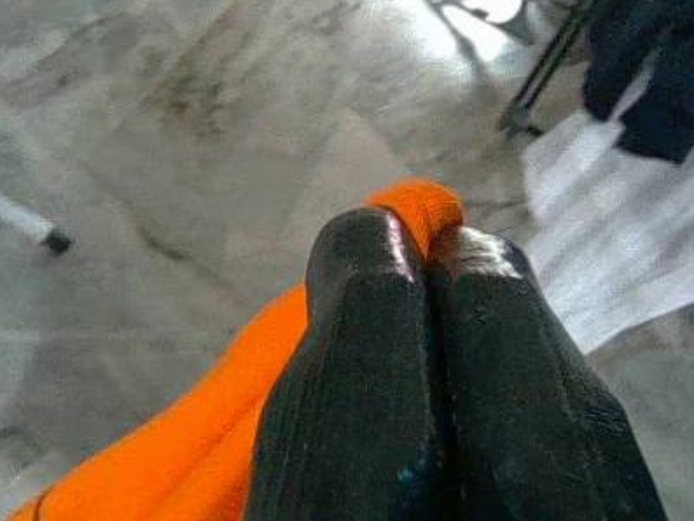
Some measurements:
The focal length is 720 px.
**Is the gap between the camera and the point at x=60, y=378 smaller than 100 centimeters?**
Yes.

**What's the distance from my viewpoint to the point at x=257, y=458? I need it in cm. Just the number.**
6.4

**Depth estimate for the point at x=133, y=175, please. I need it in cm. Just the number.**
104.4

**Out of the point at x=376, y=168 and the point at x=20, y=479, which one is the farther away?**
point at x=376, y=168

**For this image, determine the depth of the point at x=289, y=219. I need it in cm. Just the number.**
109.7

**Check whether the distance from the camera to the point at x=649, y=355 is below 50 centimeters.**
No.

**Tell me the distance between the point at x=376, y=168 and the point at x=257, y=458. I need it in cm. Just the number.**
119.8

